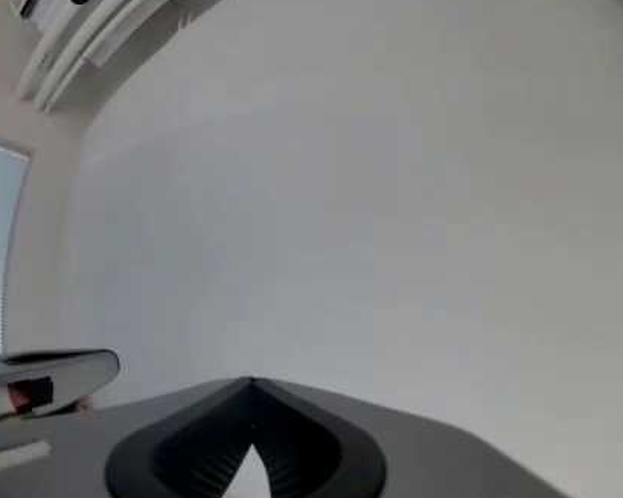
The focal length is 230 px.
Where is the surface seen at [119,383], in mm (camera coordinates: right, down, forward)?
(-542, 394, 454)

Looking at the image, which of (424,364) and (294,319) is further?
(294,319)

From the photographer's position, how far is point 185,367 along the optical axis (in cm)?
41.1

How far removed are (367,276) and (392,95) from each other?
35.0 cm

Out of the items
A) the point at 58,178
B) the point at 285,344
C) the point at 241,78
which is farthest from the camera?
the point at 58,178

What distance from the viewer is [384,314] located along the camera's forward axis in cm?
34.5

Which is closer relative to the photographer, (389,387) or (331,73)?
(389,387)

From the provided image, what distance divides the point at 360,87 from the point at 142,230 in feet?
2.141

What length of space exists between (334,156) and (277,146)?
123 millimetres

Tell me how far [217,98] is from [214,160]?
226 millimetres

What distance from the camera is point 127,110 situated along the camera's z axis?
0.767m

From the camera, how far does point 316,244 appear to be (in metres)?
0.397

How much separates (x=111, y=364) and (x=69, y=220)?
1.248 meters

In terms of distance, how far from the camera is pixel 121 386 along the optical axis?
449 millimetres

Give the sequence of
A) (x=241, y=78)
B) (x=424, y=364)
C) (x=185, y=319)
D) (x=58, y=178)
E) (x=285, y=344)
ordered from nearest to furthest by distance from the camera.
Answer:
1. (x=424, y=364)
2. (x=285, y=344)
3. (x=185, y=319)
4. (x=241, y=78)
5. (x=58, y=178)

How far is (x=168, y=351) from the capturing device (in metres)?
0.432

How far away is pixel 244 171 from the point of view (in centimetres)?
47.2

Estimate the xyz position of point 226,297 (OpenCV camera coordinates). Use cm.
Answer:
(-16.5, 9.6, 42.1)

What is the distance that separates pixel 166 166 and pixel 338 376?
67.8cm

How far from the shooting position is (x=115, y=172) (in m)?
0.670

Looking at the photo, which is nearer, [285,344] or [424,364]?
[424,364]

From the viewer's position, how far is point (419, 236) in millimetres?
355

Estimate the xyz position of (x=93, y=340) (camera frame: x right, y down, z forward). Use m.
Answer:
(-0.728, 0.310, 0.525)
